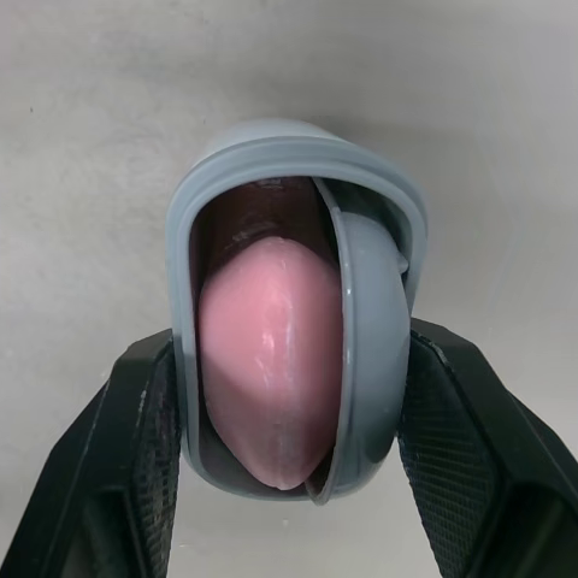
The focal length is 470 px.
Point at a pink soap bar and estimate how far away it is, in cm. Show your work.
Position in the image: (270, 304)
Edge pixels: (268, 236), (274, 486)
Apparent size = √((274 - 268)² + (486 - 236)²) = 250 px
Physical size ≈ 3.9 cm
Distance = focal length · physical size / apparent size = 470 · 3.9 / 250 = 7.3 cm
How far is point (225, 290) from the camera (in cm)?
7.4
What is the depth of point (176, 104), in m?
0.15
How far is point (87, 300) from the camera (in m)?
0.16
